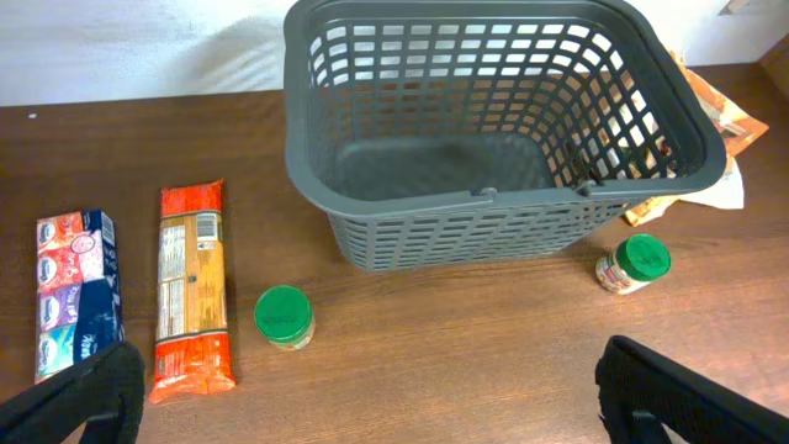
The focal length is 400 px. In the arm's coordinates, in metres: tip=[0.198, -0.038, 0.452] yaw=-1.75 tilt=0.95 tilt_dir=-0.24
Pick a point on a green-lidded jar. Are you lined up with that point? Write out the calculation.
Green-lidded jar: at (284, 310)
Going straight down, the gripper lands at: (358, 423)
Error right in the picture ≈ -0.097 m
Error up in the picture ≈ 0.118 m
Picture right, in the arm's axes = (cos(yaw), sin(yaw)) = (cos(-1.75), sin(-1.75)) = (-0.178, -0.984)
Picture up, in the arm's axes = (-sin(yaw), cos(yaw)) = (0.984, -0.178)
Move = error right · picture right + error up · picture up = -0.097 · (-0.178, -0.984) + 0.118 · (0.984, -0.178) = (0.133, 0.074) m
Target = tip + move = (0.198, -0.038) + (0.133, 0.074) = (0.331, 0.036) m
Distance to move = √(0.133² + 0.074²) = 0.152 m
Lined up (within 0.02 m)? 0.152 ≥ 0.02, so no
